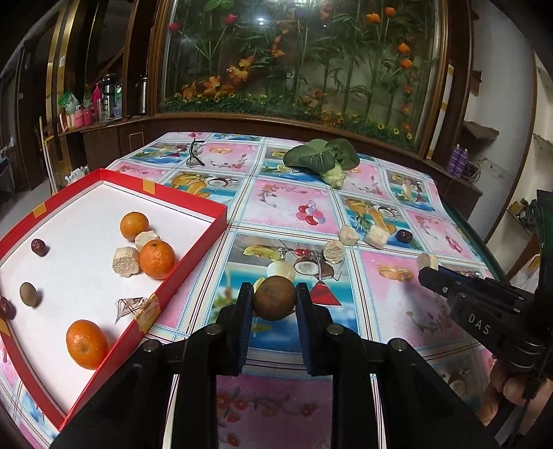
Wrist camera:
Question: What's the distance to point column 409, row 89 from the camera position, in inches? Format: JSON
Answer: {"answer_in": 35.5}

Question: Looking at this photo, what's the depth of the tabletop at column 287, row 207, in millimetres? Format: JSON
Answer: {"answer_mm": 284}

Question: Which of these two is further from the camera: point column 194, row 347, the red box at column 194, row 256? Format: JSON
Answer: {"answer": "red box at column 194, row 256"}

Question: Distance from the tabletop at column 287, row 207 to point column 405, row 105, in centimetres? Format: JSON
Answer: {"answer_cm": 131.5}

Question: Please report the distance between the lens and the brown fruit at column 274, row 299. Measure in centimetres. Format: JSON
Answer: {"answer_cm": 10.6}

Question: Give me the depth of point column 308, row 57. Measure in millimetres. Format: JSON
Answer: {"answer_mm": 876}

